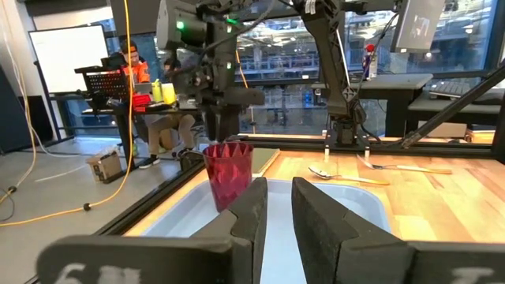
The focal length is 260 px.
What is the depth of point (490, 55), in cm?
306.6
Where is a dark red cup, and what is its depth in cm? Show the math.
Position in the image: (229, 164)
Endpoints: (209, 180), (251, 171)
Size in the image = √((251 - 209)² + (180 - 171)²) = 43 px
Real size ≈ 7.5 cm
Distance from the camera = focal length × real size / size in the image = 260 × 7.5 / 43 = 45.3 cm
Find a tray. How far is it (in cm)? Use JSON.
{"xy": [192, 213], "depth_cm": 46.0}
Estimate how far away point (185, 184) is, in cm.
57.7
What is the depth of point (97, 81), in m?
2.202
